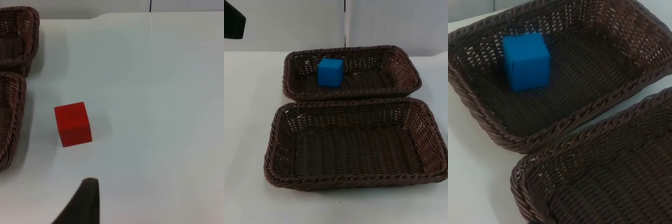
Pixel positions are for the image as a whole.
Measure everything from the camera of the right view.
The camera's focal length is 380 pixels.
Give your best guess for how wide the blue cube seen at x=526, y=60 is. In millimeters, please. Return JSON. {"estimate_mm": 57}
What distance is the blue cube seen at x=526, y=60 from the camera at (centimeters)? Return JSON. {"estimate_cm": 46.2}
